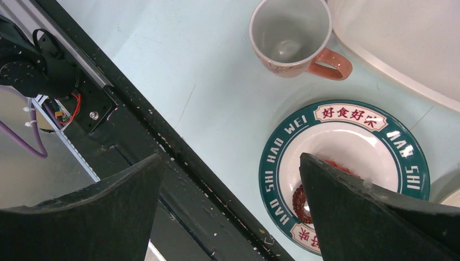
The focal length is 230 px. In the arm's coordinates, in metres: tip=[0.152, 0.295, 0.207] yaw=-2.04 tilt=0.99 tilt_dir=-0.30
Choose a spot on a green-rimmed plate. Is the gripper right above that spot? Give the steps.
Green-rimmed plate: pixel (271, 163)
Spot straight below the gripper: (261, 154)
Error right in the picture ≈ 0.012 m
Error up in the picture ≈ -0.012 m
Picture right, in the arm's axes = (cos(yaw), sin(yaw)) = (cos(-2.04), sin(-2.04)) = (-0.452, -0.892)
Picture up, in the arm's axes = (-sin(yaw), cos(yaw)) = (0.892, -0.452)
Move = error right × picture right + error up × picture up = 0.012 × (-0.452, -0.892) + (-0.012) × (0.892, -0.452) = (-0.016, -0.005) m
New position = tip + move = (0.152, 0.295) + (-0.016, -0.005) = (0.136, 0.290) m
Length of the move = √((-0.016)² + (-0.005)²) = 0.017 m
Lined up (within 0.02 m)? 0.017 < 0.02, so yes
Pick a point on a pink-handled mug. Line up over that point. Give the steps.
Pink-handled mug: pixel (290, 32)
Spot straight below the gripper: (261, 154)
Error right in the picture ≈ 0.040 m
Error up in the picture ≈ 0.156 m
Picture right, in the arm's axes = (cos(yaw), sin(yaw)) = (cos(-2.04), sin(-2.04)) = (-0.452, -0.892)
Picture up, in the arm's axes = (-sin(yaw), cos(yaw)) = (0.892, -0.452)
Move = error right × picture right + error up × picture up = 0.040 × (-0.452, -0.892) + 0.156 × (0.892, -0.452) = (0.121, -0.106) m
New position = tip + move = (0.152, 0.295) + (0.121, -0.106) = (0.273, 0.189) m
Length of the move = √(0.121² + (-0.106)²) = 0.161 m
Already lined up (within 0.02 m)? 0.161 ≥ 0.02, so no
